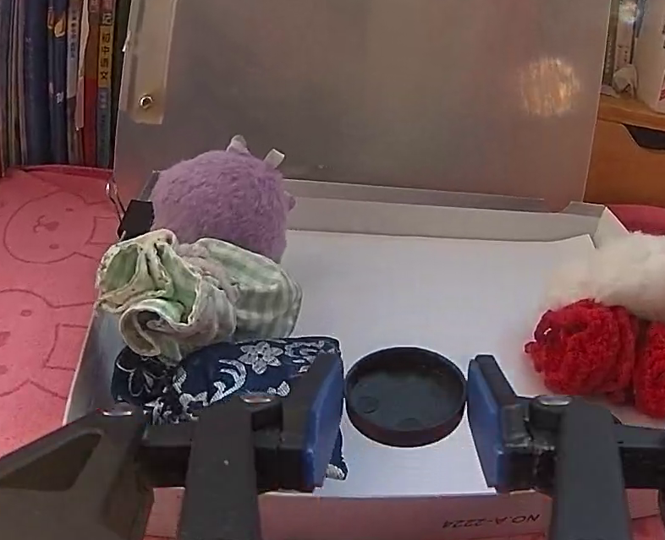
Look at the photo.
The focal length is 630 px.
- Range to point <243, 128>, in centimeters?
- Maybe 39.0 cm.
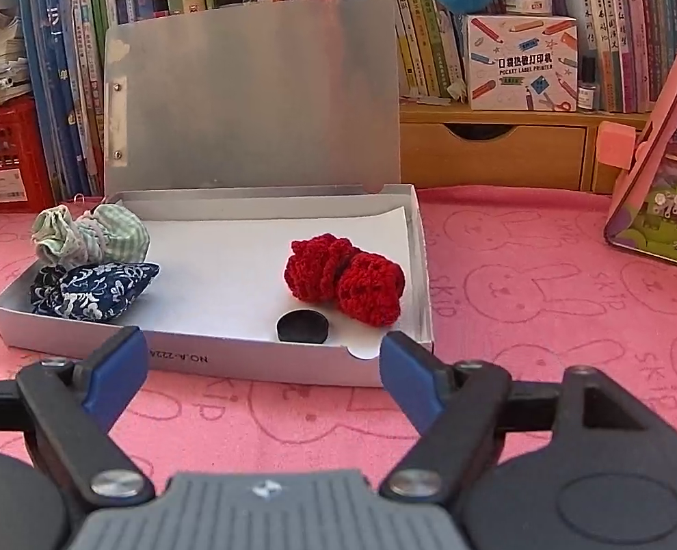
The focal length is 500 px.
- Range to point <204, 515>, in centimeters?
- Maybe 5.3 cm.
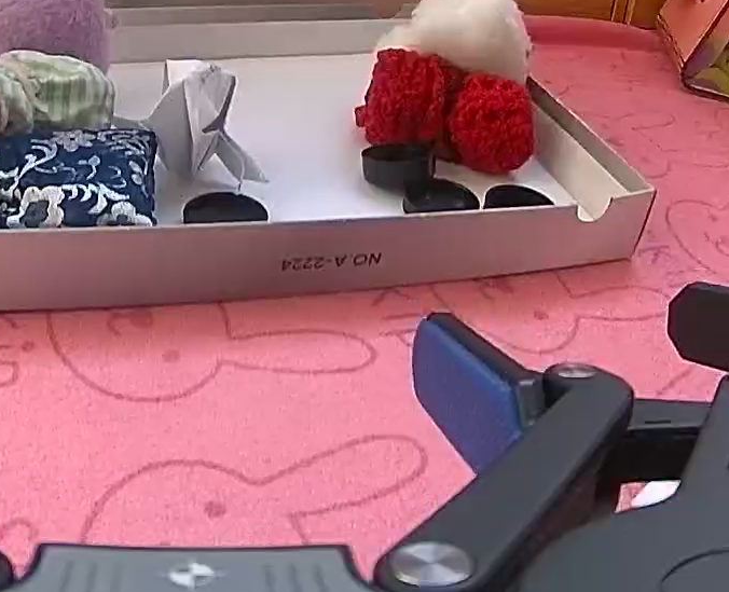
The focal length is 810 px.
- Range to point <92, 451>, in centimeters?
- Maybe 22.0 cm.
